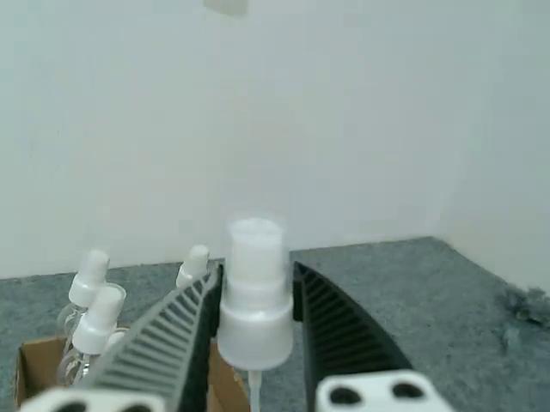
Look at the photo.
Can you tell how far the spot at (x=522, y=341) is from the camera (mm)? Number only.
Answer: 531
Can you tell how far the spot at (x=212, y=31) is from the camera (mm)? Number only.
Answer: 450
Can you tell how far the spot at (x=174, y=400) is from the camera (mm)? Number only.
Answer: 74
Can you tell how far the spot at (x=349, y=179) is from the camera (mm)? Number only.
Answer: 627
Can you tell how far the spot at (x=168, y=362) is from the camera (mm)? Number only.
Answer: 84
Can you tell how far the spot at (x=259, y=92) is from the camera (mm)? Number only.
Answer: 504
